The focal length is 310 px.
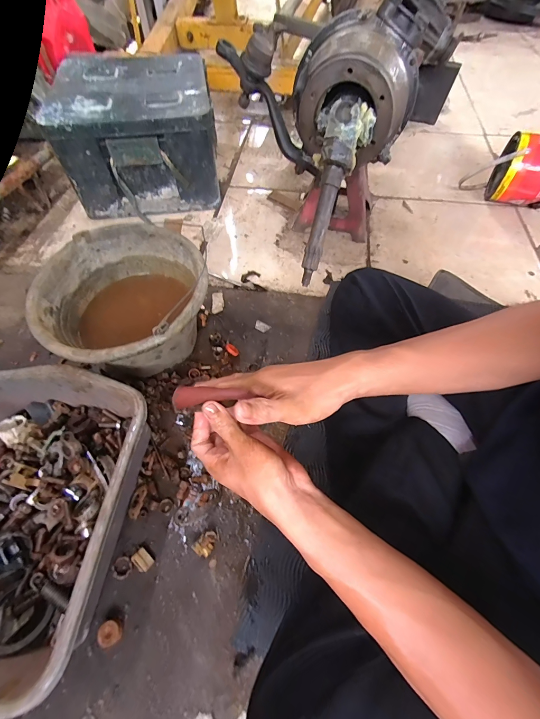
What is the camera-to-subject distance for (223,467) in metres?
0.299

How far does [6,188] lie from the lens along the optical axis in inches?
28.30

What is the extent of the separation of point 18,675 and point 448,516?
0.464 metres

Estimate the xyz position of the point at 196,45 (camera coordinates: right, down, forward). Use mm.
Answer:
(-285, -1218, 1201)

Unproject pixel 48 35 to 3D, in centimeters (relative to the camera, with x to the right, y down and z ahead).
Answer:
(-69.1, -101.3, 96.9)

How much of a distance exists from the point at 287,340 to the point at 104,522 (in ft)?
1.339

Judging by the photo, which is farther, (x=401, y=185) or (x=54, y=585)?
(x=401, y=185)

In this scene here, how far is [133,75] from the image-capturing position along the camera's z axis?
76.9 centimetres

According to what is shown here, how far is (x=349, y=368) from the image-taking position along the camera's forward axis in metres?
0.289

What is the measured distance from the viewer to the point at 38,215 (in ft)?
2.697

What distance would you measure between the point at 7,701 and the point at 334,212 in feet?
3.290

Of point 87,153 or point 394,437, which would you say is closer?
point 394,437

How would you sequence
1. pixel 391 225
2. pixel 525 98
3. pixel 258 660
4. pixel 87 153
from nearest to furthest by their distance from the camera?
pixel 258 660, pixel 87 153, pixel 391 225, pixel 525 98

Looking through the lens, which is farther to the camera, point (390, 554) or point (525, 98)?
point (525, 98)

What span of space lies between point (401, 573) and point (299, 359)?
15.12 inches

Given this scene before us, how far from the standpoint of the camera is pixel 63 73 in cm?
74.2

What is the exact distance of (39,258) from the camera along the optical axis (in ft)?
2.440

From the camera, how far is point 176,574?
423mm

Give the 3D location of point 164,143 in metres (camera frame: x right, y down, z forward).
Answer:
(-0.242, -0.493, 0.707)

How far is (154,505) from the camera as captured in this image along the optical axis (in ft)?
1.471

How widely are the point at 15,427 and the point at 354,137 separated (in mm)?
645

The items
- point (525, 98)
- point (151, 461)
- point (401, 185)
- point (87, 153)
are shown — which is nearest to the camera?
point (151, 461)

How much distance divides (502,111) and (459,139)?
0.805ft
